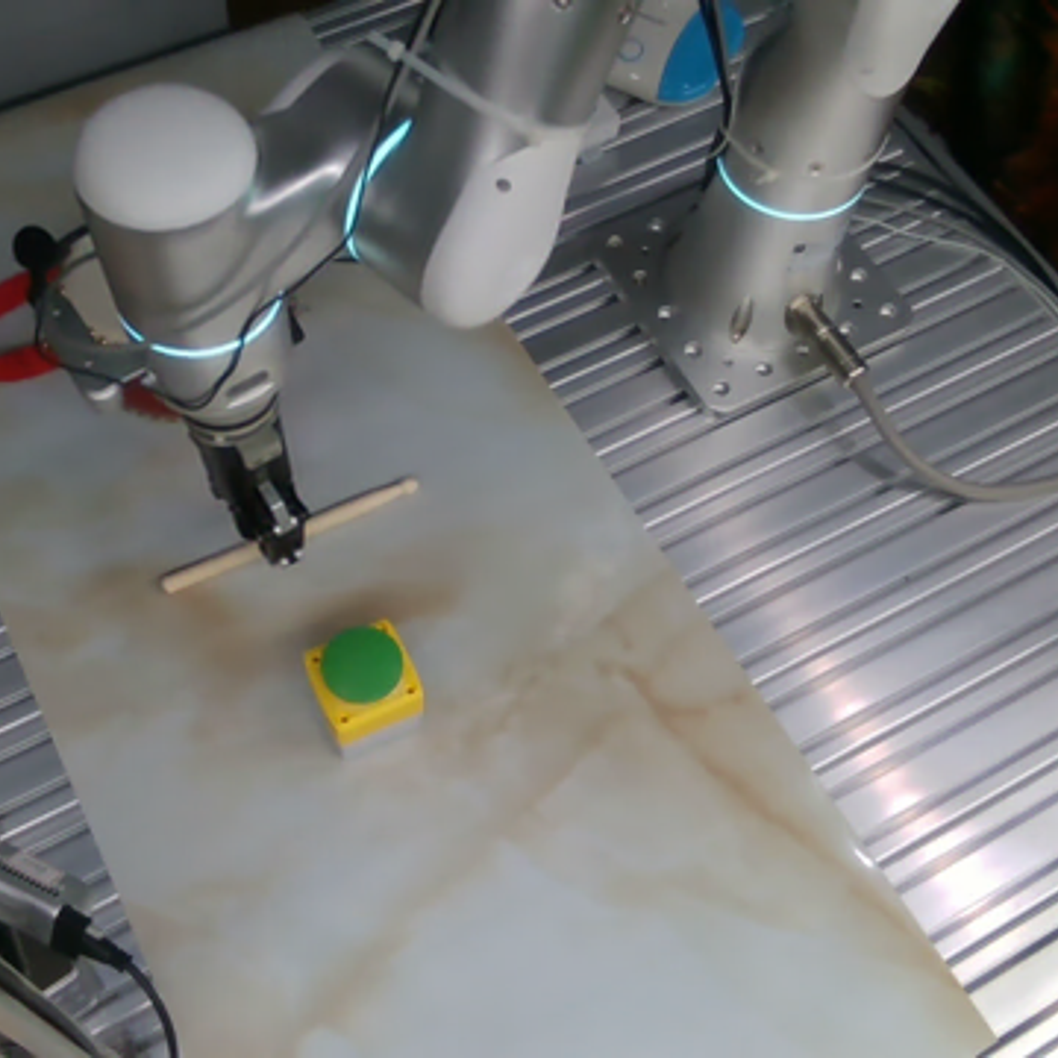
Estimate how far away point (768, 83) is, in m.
0.997
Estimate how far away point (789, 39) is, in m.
0.962
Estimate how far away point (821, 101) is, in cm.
97.6
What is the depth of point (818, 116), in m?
0.988
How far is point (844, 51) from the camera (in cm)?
92.9
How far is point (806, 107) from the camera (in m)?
0.985
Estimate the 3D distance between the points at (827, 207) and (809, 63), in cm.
14.8
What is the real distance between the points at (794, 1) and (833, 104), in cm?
8.2
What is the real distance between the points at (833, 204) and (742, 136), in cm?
9.5
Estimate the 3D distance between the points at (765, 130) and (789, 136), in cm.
1.9
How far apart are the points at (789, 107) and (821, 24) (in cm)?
7.7
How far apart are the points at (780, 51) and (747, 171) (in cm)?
10.9
